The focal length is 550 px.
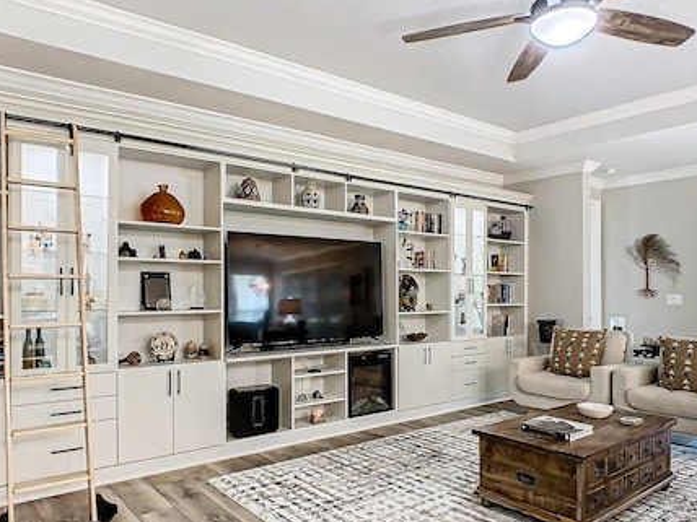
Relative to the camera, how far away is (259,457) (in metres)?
4.05

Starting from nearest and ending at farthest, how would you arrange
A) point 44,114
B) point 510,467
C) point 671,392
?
1. point 510,467
2. point 44,114
3. point 671,392

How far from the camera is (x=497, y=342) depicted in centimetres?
607

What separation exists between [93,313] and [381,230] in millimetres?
2780

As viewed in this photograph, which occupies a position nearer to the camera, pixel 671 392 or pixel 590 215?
pixel 671 392

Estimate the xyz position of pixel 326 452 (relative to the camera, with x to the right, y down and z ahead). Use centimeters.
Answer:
(-17, 149, 413)

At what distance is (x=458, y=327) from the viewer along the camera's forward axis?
5748mm

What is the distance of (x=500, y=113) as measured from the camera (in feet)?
16.7

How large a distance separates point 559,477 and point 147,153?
11.1ft

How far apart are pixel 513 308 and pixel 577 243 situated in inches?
41.0

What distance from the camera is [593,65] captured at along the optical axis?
4066mm

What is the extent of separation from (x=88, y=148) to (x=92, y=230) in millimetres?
537

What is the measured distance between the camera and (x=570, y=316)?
6.02 metres

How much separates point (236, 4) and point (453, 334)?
12.3 feet

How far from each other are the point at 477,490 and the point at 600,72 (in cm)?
315

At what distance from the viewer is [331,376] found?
489 centimetres

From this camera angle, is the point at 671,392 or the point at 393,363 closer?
the point at 671,392

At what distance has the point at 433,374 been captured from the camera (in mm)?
5410

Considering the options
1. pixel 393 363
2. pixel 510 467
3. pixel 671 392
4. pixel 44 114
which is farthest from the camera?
pixel 393 363

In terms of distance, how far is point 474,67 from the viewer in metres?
4.05

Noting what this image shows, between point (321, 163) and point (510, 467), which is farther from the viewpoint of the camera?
point (321, 163)

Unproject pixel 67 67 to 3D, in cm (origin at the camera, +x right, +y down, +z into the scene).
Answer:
(-167, -114, 333)

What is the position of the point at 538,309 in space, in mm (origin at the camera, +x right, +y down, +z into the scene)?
(2228, 586, 6383)
